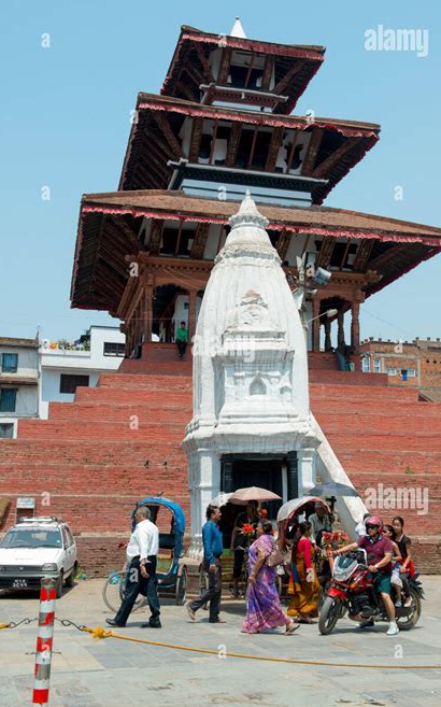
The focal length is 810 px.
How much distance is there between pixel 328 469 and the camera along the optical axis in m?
15.7

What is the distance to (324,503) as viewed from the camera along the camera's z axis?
37.7ft

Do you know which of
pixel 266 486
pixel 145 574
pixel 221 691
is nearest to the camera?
pixel 221 691

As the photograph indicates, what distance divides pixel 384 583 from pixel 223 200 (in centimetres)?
2249

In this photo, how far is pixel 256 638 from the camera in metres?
8.93

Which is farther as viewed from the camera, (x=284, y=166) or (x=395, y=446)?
(x=284, y=166)

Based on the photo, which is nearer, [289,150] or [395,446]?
[395,446]

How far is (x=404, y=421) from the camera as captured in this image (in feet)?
73.2

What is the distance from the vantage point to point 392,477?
692 inches

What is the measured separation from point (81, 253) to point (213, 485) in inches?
749

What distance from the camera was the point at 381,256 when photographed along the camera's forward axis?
29.7 m

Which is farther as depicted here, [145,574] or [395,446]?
[395,446]

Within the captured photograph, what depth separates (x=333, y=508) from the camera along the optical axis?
1484cm

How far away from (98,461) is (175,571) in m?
6.38

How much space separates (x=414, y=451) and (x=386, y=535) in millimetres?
9987

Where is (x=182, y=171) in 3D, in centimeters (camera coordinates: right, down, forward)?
(-144, -686, 3086)

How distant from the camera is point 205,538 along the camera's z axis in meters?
10.3

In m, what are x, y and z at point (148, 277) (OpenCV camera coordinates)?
(-2.45, -2.62, 27.94)

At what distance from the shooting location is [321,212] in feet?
98.9

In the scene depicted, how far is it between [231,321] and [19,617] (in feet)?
18.6

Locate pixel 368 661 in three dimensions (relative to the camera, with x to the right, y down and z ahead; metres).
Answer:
(1.40, 2.91, 7.61)

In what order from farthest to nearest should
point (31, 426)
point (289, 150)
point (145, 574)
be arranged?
point (289, 150) > point (31, 426) > point (145, 574)

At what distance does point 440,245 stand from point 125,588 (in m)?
21.6
